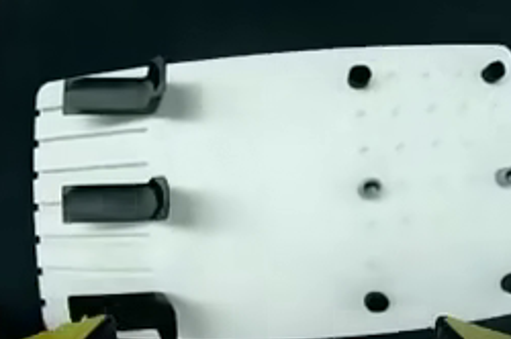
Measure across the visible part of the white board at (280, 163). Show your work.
True size ≈ 15.6 cm
Edge pixels: (272, 56), (294, 337)
Size in pixels = √((294 − 272)² + (337 − 56)²) = 282 px
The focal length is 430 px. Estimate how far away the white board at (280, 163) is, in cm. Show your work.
Distance from the camera = focal length × true size / size in pixels = 430 × 15.6 / 282 = 23.8 cm
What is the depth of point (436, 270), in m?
0.22
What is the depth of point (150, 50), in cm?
25.1
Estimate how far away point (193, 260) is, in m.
0.23
